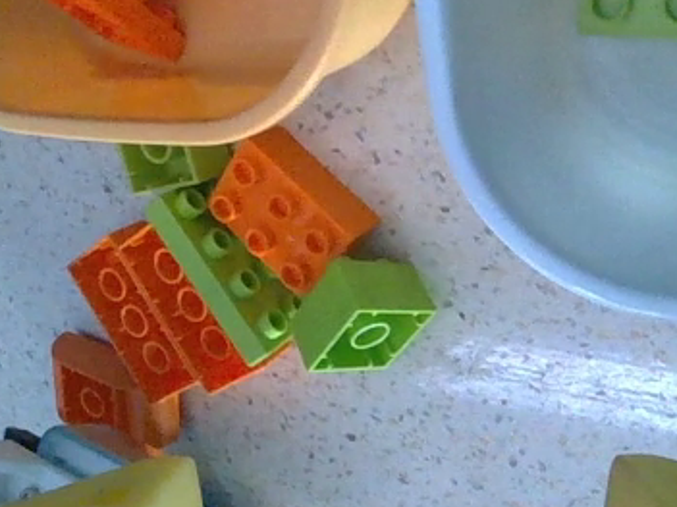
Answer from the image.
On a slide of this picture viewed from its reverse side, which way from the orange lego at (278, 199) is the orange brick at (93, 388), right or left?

right

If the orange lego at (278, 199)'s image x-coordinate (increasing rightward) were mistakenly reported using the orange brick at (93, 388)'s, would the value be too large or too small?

too small

